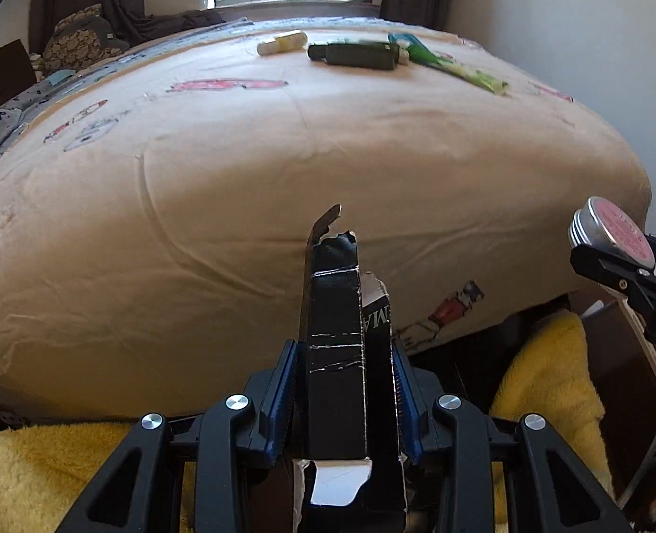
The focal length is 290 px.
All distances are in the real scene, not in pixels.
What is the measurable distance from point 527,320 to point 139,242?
68.6 cm

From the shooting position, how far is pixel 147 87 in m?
0.28

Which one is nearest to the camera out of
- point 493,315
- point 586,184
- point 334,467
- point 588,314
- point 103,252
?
point 334,467

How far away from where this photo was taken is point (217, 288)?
0.15m

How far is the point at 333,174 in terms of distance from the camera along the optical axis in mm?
147

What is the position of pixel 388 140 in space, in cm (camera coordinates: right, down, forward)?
(3.4, -7.4, 15.7)

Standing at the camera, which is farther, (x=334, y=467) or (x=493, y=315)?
(x=493, y=315)

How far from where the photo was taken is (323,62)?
287 millimetres

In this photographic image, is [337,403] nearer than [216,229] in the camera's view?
Yes

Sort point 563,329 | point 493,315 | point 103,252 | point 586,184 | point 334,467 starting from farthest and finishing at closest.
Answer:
point 563,329
point 493,315
point 586,184
point 103,252
point 334,467

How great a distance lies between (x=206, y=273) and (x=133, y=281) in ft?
0.14

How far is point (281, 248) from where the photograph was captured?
0.15 m

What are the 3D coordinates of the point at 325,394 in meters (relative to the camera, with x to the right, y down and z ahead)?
(-0.001, 0.040, 0.085)

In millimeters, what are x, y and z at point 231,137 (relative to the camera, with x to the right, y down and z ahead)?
(-58, -76, 154)

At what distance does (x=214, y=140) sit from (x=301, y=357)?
13.2 cm

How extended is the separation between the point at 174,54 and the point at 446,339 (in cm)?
74.0

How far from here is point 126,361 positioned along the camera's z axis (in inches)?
5.89

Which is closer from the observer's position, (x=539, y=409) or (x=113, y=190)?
(x=113, y=190)

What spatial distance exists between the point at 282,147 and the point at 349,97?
8.6 cm

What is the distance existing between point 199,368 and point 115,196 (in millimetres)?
125

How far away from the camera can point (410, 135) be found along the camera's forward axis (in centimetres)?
16.3

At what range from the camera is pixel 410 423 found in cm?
6.9

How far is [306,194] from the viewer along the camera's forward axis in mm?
145
